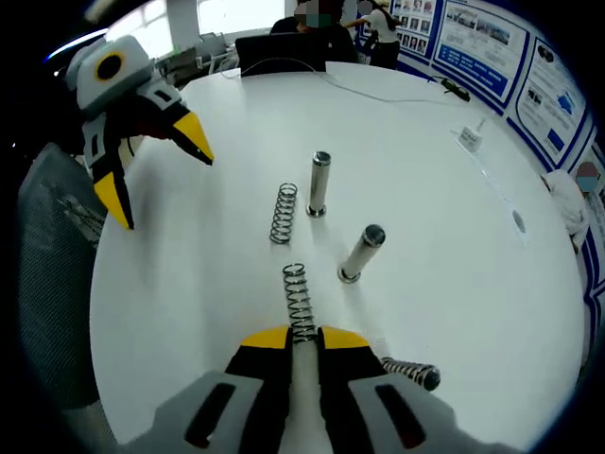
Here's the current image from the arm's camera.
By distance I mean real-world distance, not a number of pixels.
Measured point to point, pixel (454, 198) and pixel (358, 85) are 340 mm apart.
Seen from the camera, pixel (367, 300) lies at a depth of 132 mm.
From the lens, pixel (302, 194) is about 177 mm away.
The camera depth at pixel (358, 85) is 348 mm.
Of pixel (454, 198) and pixel (458, 165), the one farther from the camera is pixel (458, 165).
